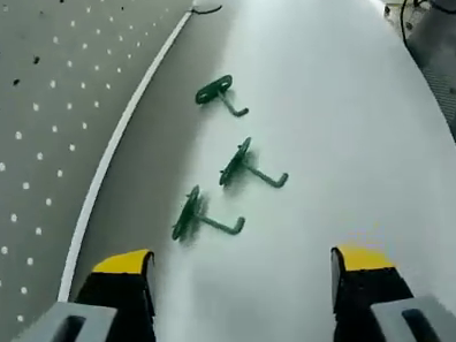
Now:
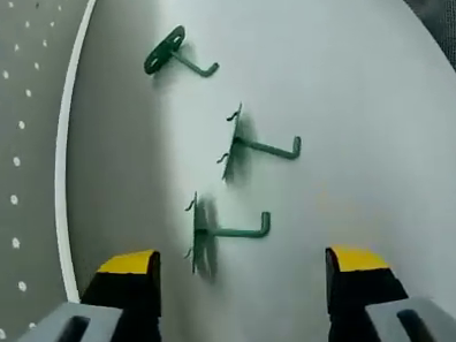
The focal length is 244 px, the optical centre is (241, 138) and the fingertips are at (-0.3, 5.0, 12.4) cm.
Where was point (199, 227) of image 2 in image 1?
[191, 211]
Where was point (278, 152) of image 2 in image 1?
[267, 179]
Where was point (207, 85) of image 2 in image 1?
[236, 122]
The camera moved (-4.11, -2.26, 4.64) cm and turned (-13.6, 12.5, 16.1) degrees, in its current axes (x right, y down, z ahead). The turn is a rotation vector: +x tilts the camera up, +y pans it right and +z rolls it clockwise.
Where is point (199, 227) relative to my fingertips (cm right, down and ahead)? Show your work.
In image 1: (191, 211)
Lens distortion: small
Corrected for the turn = (191, 211) rotated by (13.6, -12.5, -16.1) degrees = (152, 173)
Parallax in y = 173 − 227 = -54 px
Pixels from centre = 173 − 138 = 35 px
Depth = (focal length × move down − pixels from centre × move ahead) / parallax = (244 × (-2.26) − 35 × 4.64) / (-54) = (-551.44 − 162.4) / (-54) = -713.84 / (-54) = 13.2 cm
Right of the camera ≈ -2.4 cm
Down from the camera ≈ 5.1 cm
From the fingertips = (right, down, depth) − fingertips = (-2.4, 5.1, 13.2) − (-0.3, 5.0, 12.4) = (-2.1, 0.1, 0.8) cm
Would the fingertips close on that exact spot? maybe
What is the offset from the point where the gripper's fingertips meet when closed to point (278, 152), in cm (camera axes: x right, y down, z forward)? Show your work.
In image 1: (267, 179)
Lens distortion: small
Corrected for the turn = (267, 179) rotated by (13.6, -12.5, -16.1) degrees = (216, 120)
Parallax in x = 216 − 278 = -62 px
Pixels from centre = 216 − 241 = -25 px
Depth = (focal length × move right − pixels from centre × move ahead) / parallax = (244 × (-4.11) − (-25) × 4.64) / (-62) = (-1002.84 − (-116)) / (-62) = -886.84 / (-62) = 14.3 cm
Right of the camera = (x − centre x) × depth / focal length = (278 − 241) × 14.3 / 244 = 2.2 cm
Down from the camera = (y − centre y) × depth / focal length = (152 − 138) × 14.3 / 244 = 0.8 cm
From the fingertips = (right, down, depth) − fingertips = (2.2, 0.8, 14.3) − (-0.3, 5.0, 12.4) = (2.5, -4.2, 1.9) cm
Would the fingertips close on that exact spot? no
